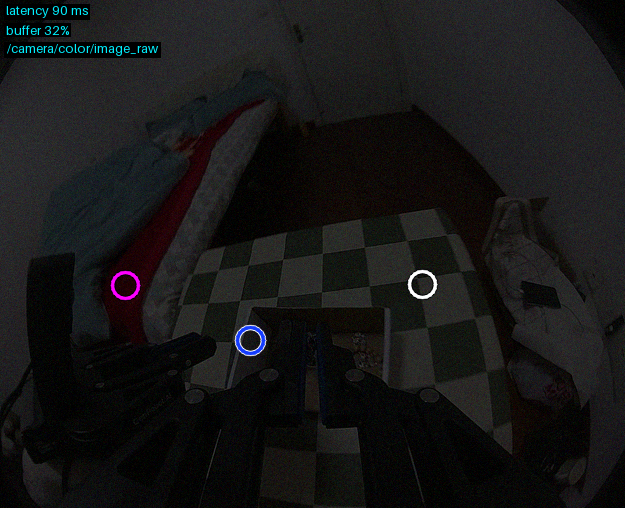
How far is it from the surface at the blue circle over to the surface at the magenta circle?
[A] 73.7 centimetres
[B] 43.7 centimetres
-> [B]
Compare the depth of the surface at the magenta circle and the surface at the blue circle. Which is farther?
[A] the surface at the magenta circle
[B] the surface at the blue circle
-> [A]
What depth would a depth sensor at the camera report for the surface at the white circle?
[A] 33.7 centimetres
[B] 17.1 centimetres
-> [A]
